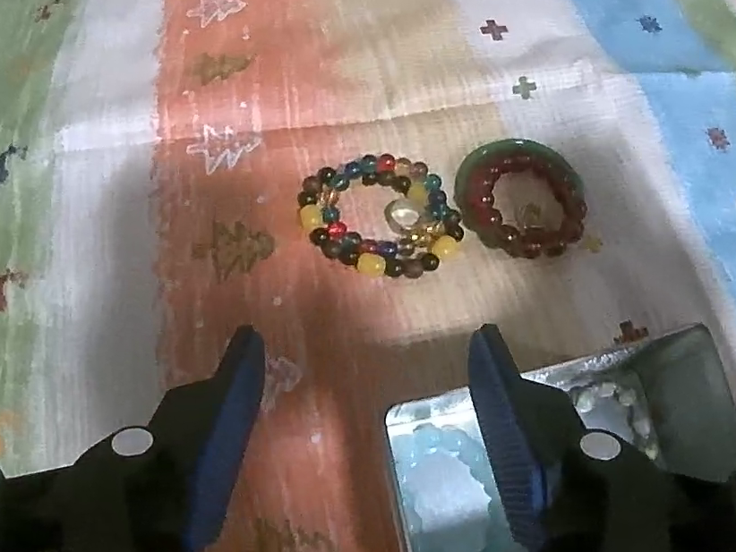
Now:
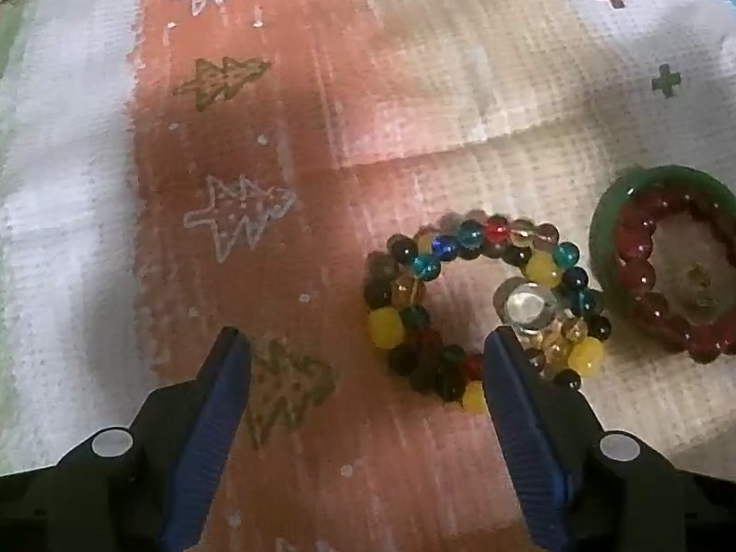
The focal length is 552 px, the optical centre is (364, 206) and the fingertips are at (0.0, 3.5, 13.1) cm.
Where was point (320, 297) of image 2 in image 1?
[271, 199]
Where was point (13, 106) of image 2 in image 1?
[67, 72]
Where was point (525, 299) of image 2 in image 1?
[405, 212]
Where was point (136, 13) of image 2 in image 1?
[161, 22]
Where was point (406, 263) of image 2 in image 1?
[327, 183]
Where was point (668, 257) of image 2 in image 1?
[511, 195]
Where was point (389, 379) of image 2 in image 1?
[310, 248]
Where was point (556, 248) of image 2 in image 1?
[426, 177]
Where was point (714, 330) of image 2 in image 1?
[540, 240]
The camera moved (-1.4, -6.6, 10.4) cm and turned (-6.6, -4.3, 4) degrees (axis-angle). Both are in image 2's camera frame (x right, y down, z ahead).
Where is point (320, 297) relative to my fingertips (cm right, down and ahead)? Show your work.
In image 1: (271, 199)
Lens distortion: small
Without the rotation = (271, 199) rotated by (6.6, 4.3, -4) degrees = (310, 141)
Parallax in y = 141 - 297 = -156 px
Pixels from centre = 141 - 206 = -65 px
Depth = (focal length * move down - pixels from centre * move ahead) / parallax = (552 * (-6.6) - (-65) * 10.4) / (-156) = (-3643.2 - (-676)) / (-156) = -2967.2 / (-156) = 19.0 cm
Right of the camera = (x - centre x) * depth / focal length = (320 - 364) * 19.0 / 552 = -1.5 cm
Down from the camera = (y - centre y) * depth / focal length = (297 - 206) * 19.0 / 552 = 3.1 cm
From the fingertips = (right, down, depth) - fingertips = (-1.5, 3.1, 19.0) - (0.0, 3.5, 13.1) = (-1.5, -0.4, 5.9) cm
Is that point where the fingertips would close? no
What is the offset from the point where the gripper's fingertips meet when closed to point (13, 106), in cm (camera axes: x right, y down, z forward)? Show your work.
In image 1: (67, 72)
Lens distortion: significant, but it mostly cancels in the depth
Without the rotation = (67, 72) rotated by (6.6, 4.3, -4) degrees = (99, 29)
Parallax in x = 99 - 13 = 86 px
Pixels from centre = 99 - 364 = -265 px
Depth = (focal length * move right - pixels from centre * move ahead) / parallax = (552 * (-1.4) - (-265) * 10.4) / 86 = (-772.8 - (-2756)) / 86 = 1983.2 / 86 = 23.1 cm
Right of the camera: about -17.5 cm
Down from the camera: about -5.0 cm
From the fingertips = (right, down, depth) - fingertips = (-17.5, -5.0, 23.1) - (0.0, 3.5, 13.1) = (-17.5, -8.5, 10.0) cm
Is that point where the fingertips would close? no
